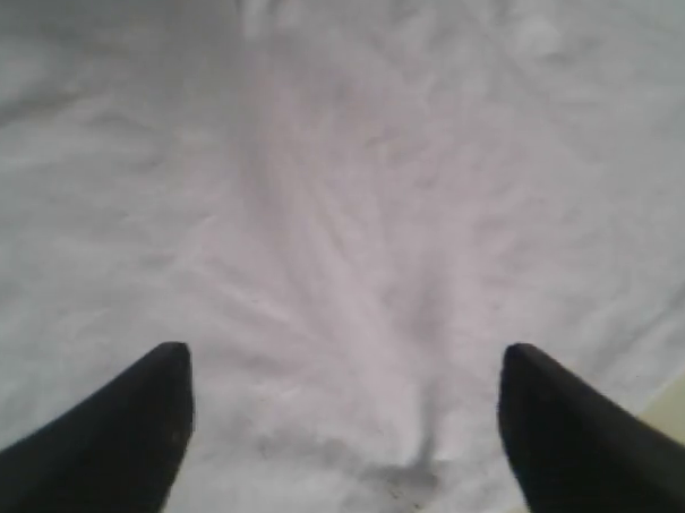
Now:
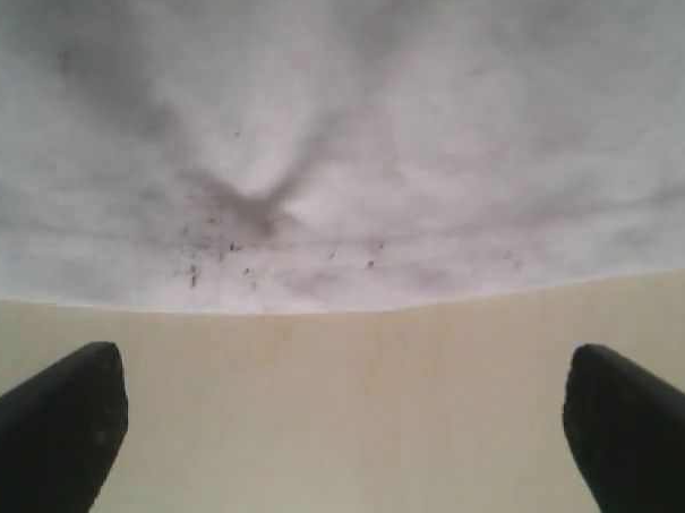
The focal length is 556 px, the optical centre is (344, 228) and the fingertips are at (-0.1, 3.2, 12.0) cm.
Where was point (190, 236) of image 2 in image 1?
out of view
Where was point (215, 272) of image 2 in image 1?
out of view
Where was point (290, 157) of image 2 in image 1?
[420, 425]
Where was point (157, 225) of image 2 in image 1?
out of view
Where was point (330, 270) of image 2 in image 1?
[488, 482]
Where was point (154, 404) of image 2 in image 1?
out of view
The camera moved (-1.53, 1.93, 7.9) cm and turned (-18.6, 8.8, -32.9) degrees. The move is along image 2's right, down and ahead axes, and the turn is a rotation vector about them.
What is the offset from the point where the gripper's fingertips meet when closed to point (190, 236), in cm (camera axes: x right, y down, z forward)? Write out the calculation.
Match in image 1: out of view, so can't triangulate
Depth ≈ 15.3 cm
Right of the camera = (x - centre x) * depth / focal length = (190 - 344) * 15.3 / 556 = -4.2 cm
Down from the camera = (y - centre y) * depth / focal length = (236 - 228) * 15.3 / 556 = 0.2 cm
Offset = (right, down, depth) - fingertips = (-4.2, 0.2, 15.3) - (-0.1, 3.2, 12.0) = (-4.1, -3.0, 3.3) cm
Would closing now pinch that exact spot? no
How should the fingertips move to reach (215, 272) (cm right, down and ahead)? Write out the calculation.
Match in image 1: out of view, so can't triangulate
Depth ≈ 15.6 cm
Right of the camera = (x - centre x) * depth / focal length = (215 - 344) * 15.6 / 556 = -3.6 cm
Down from the camera = (y - centre y) * depth / focal length = (272 - 228) * 15.6 / 556 = 1.2 cm
Offset = (right, down, depth) - fingertips = (-3.6, 1.2, 15.6) - (-0.1, 3.2, 12.0) = (-3.5, -2.0, 3.6) cm
Would closing now pinch that exact spot? no
